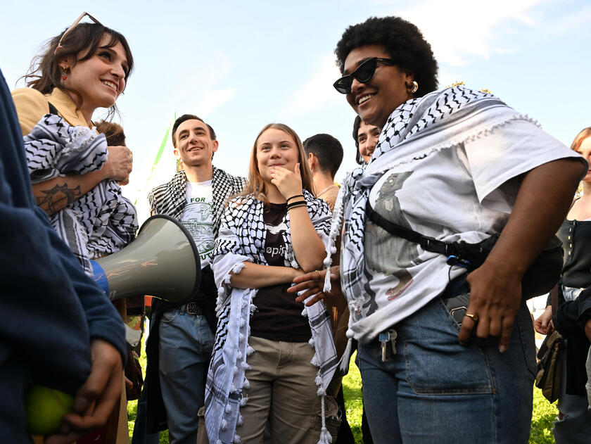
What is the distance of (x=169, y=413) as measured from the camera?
3.21 meters

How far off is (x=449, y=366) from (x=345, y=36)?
1.56 m

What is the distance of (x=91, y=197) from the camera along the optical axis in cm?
208

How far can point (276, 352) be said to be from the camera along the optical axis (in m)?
2.61

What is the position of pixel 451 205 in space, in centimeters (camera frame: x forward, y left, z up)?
(150, -49, 5)

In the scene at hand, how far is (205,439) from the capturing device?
104 inches

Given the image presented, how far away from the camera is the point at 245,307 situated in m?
2.71

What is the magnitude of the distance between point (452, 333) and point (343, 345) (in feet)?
4.61

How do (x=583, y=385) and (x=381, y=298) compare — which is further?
(x=583, y=385)

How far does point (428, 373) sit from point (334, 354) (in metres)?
1.31

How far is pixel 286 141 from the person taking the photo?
321 cm

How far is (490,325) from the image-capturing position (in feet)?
4.41

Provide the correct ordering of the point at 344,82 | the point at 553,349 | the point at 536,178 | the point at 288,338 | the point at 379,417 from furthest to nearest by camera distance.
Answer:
the point at 553,349 > the point at 288,338 > the point at 344,82 > the point at 379,417 > the point at 536,178

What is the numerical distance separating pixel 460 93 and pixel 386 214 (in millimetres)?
478

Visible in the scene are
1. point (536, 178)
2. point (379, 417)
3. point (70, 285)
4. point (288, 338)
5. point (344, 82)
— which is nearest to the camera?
point (70, 285)

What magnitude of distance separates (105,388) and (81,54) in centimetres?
203

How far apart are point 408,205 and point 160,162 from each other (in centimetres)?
1073

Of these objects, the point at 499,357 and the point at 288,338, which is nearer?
the point at 499,357

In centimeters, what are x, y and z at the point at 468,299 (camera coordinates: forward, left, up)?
(141, -51, -23)

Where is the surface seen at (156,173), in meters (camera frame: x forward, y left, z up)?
(11.19, 3.27, 1.14)

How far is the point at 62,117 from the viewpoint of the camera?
215 centimetres

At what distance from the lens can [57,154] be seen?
1.86 m

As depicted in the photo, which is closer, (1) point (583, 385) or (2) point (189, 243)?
(2) point (189, 243)
